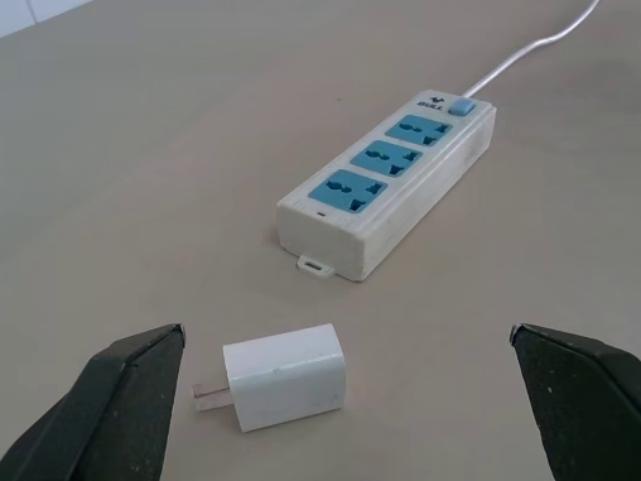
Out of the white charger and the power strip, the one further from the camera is the power strip.
